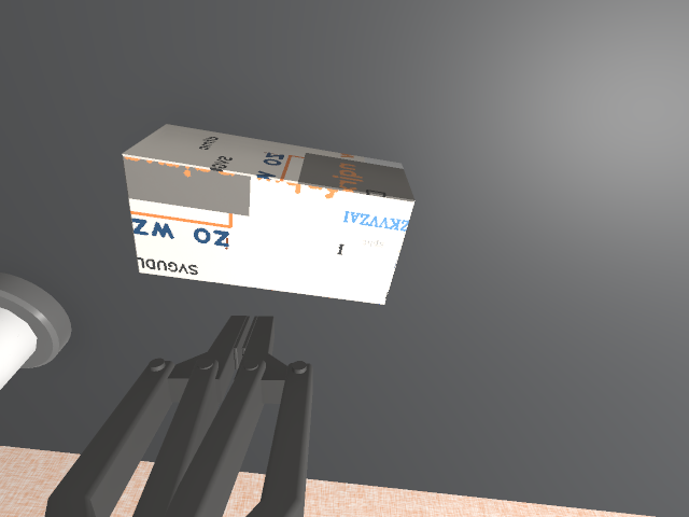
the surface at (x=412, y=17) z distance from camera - 8.2 inches
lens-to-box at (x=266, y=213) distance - 8.1 inches
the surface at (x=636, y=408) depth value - 15.4 inches
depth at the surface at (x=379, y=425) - 16.0 inches
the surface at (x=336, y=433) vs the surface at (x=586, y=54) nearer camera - the surface at (x=586, y=54)
